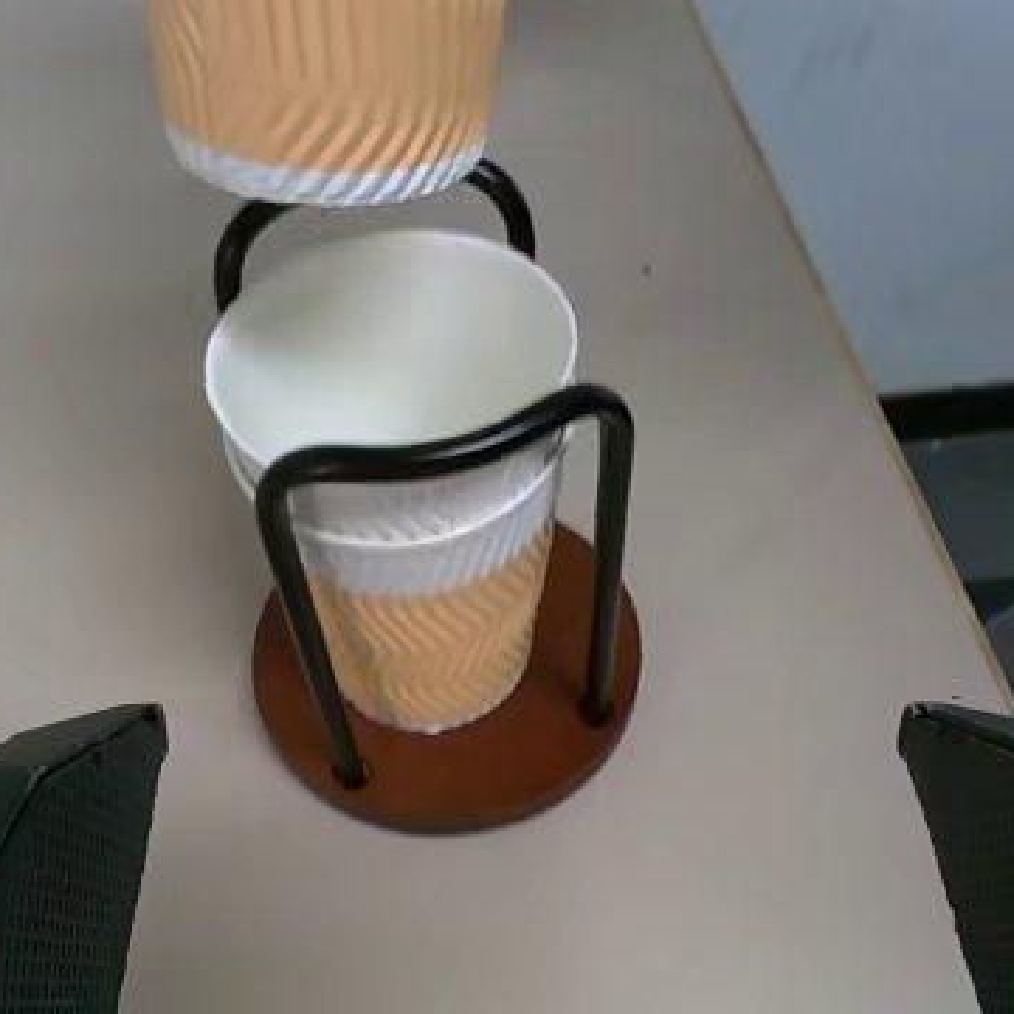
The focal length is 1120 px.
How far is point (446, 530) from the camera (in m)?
0.20
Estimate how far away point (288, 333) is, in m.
0.23
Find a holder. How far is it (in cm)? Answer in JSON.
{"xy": [488, 773], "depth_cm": 27.0}
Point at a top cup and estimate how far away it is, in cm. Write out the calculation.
Position in the image: (333, 91)
Opposite edges: (161, 92), (494, 92)
Size in the image = 494 - 161 = 333 px
Physical size ≈ 5.2 cm
Distance from the camera = focal length * physical size / size in the image = 1120 * 5.2 / 333 = 17.5 cm
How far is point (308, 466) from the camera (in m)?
0.18
